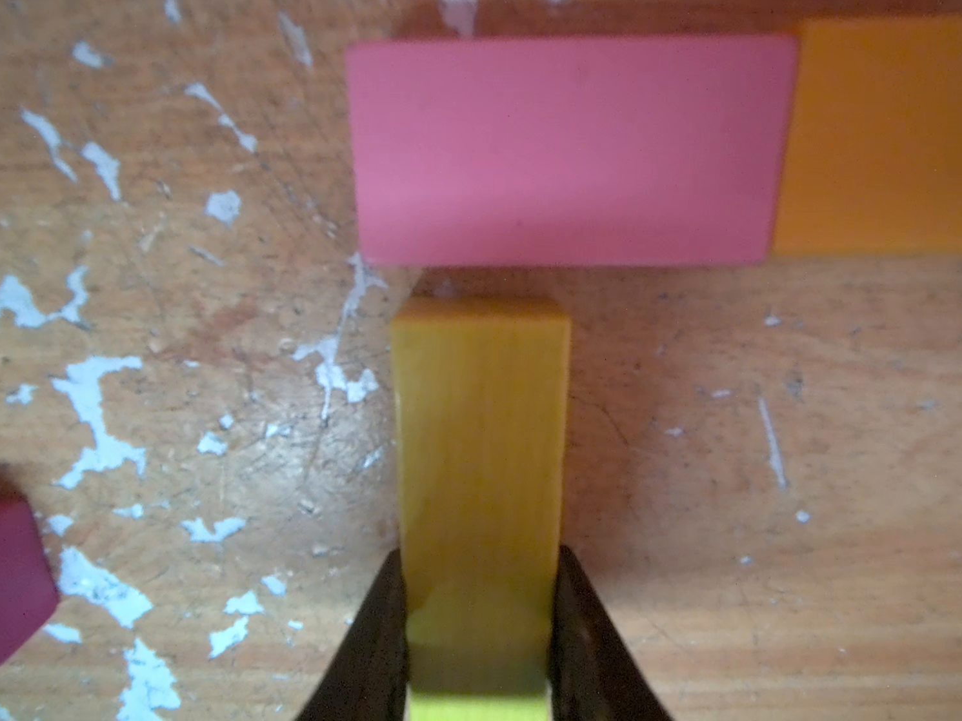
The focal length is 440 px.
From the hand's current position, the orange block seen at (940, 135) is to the right.
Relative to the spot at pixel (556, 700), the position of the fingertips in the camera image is higher.
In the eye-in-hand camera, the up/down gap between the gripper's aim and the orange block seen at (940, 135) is 8 centimeters up.
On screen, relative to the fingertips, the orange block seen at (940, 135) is higher.
